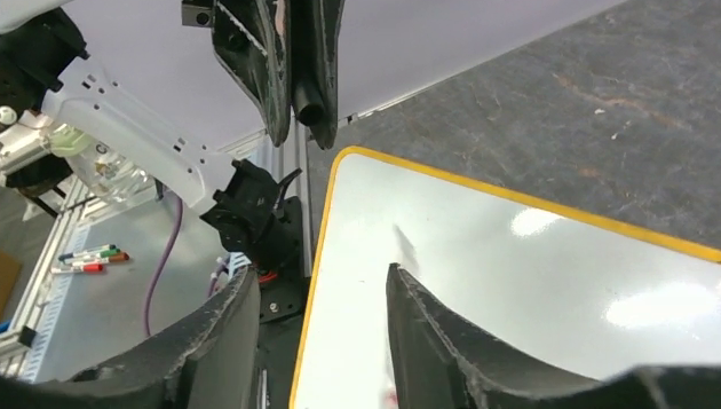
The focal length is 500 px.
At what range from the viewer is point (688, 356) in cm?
24.3

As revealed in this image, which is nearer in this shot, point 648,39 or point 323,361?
point 323,361

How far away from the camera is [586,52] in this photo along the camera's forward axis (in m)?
0.681

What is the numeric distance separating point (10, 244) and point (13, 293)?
0.536 meters

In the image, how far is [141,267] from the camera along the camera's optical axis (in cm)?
77.1

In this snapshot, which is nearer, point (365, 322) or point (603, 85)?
point (365, 322)

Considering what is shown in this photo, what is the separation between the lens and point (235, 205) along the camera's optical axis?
1.761ft

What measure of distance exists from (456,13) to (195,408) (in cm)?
79.6

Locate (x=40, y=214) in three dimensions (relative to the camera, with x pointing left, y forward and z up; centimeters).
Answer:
(204.3, 301.1, -6.5)

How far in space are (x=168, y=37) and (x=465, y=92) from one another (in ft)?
1.484

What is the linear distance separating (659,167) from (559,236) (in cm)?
31.0

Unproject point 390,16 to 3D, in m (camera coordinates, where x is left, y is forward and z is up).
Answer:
(-0.044, 0.766, 0.285)

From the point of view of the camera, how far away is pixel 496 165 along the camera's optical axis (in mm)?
614

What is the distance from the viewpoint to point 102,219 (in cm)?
92.6

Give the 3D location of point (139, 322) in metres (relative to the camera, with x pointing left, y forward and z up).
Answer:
(0.321, 0.689, -0.171)

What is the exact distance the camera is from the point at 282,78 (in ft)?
0.623

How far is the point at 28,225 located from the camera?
298.8 centimetres

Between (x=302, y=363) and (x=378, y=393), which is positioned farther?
(x=302, y=363)

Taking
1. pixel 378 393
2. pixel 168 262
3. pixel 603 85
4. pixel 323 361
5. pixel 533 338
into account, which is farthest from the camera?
pixel 168 262

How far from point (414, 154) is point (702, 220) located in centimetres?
33.3

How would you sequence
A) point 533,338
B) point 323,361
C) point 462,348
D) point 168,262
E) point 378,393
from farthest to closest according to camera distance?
point 168,262
point 323,361
point 378,393
point 533,338
point 462,348

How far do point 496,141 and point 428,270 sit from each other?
33.9 cm

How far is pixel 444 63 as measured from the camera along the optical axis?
0.832 metres
